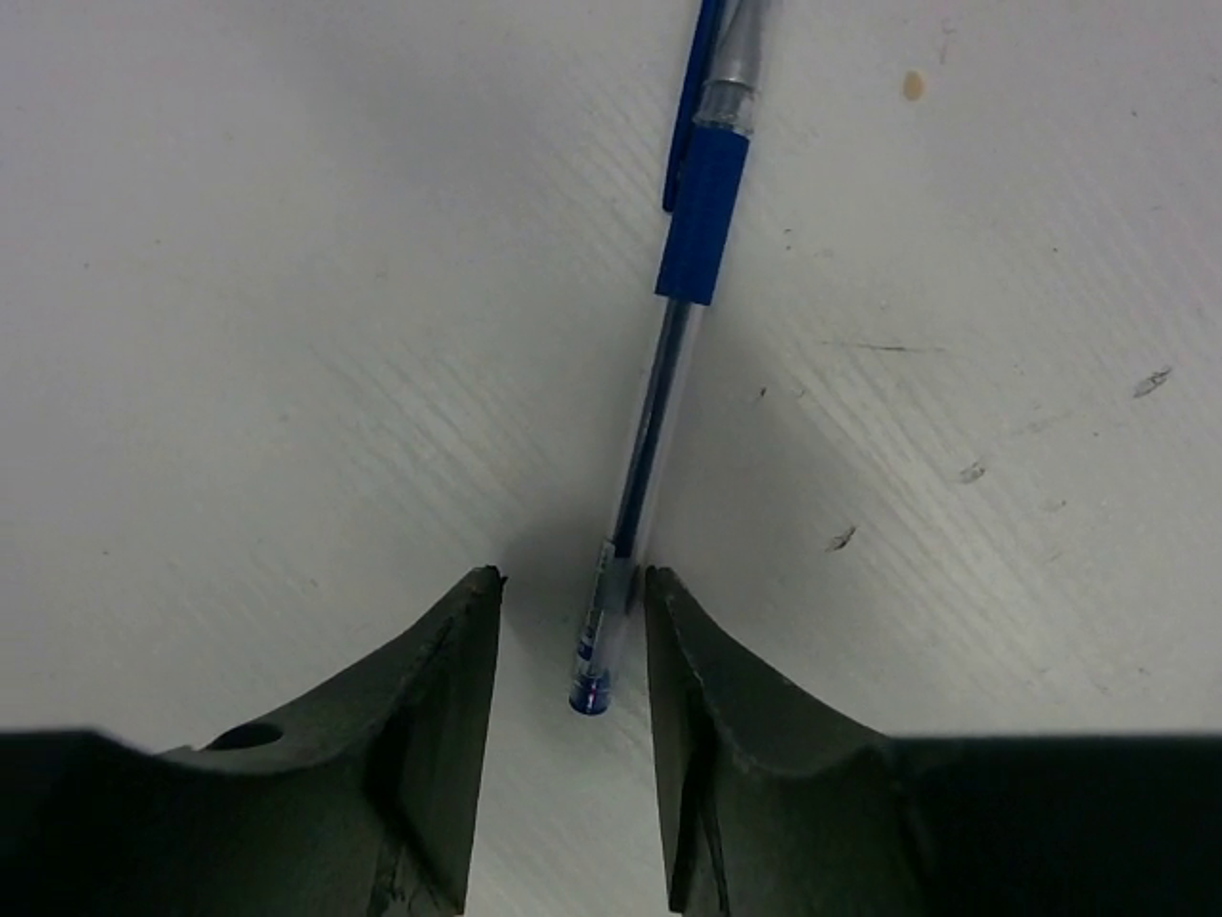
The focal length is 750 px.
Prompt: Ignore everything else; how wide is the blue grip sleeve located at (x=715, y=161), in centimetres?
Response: Best guess: 1.0 cm.

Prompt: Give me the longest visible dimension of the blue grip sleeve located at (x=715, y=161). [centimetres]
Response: Probably 2.9 cm.

